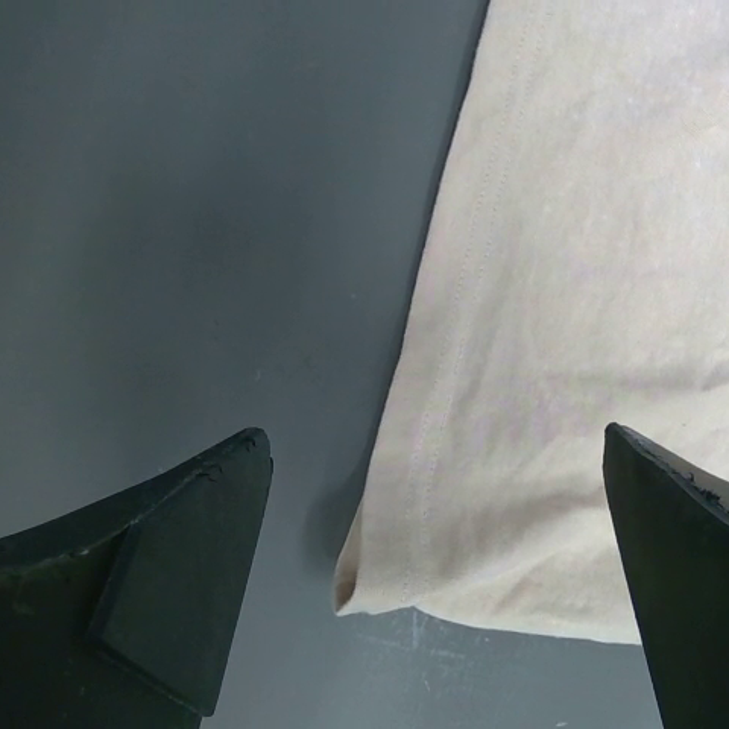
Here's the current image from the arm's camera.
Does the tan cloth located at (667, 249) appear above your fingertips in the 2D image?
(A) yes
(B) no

(A) yes

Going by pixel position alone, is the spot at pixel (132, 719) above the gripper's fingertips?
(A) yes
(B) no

(B) no

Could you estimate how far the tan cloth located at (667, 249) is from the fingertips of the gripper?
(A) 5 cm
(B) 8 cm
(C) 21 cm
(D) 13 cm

(D) 13 cm

